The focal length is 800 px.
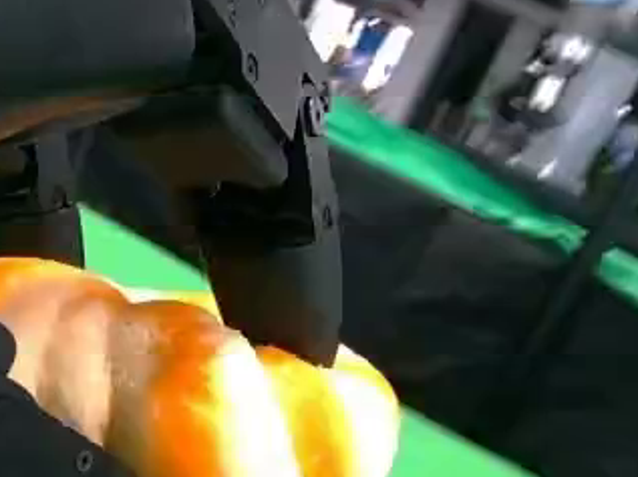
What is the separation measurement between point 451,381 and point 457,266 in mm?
113

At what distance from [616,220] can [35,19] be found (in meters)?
0.72

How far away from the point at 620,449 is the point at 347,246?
1.037 feet

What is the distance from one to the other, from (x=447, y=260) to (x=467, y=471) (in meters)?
0.40

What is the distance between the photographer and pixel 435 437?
0.43 metres

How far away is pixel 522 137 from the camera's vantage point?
1.58 metres

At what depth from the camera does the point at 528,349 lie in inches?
29.85

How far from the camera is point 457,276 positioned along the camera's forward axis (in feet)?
2.58

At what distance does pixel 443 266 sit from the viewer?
0.79 m

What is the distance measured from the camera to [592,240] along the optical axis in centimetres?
73.1

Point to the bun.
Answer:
[230, 441]

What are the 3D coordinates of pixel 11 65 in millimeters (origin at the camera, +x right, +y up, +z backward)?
(-27, 15, -67)

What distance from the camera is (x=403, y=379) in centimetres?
80.6

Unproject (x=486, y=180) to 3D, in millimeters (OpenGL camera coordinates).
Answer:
(196, 68, -992)

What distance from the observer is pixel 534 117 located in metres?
1.49
